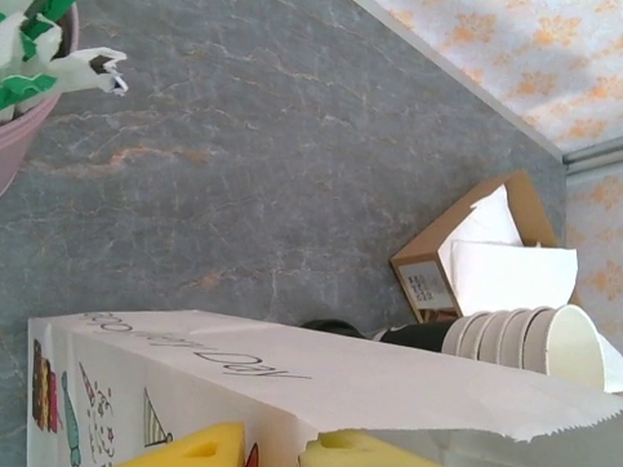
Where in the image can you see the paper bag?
(379,396)

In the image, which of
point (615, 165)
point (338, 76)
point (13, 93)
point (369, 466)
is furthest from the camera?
point (615, 165)

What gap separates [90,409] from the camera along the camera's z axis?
0.176m

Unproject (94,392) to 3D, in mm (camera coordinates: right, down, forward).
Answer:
(-77, 57, 172)

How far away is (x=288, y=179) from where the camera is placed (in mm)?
459

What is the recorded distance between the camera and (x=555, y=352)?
38.2cm

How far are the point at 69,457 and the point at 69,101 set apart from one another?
0.246 m

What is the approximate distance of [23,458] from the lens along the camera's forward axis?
28.8 centimetres

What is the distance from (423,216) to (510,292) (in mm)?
145

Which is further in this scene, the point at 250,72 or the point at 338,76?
the point at 338,76

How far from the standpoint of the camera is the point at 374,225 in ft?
1.711

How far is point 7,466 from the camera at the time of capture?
0.281 metres

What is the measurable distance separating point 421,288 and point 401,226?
0.241 ft

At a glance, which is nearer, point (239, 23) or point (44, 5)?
point (44, 5)

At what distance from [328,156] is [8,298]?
0.306 metres

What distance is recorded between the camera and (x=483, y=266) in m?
0.587

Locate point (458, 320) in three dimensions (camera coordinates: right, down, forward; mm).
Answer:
(120, 72, 423)

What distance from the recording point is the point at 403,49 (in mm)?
603
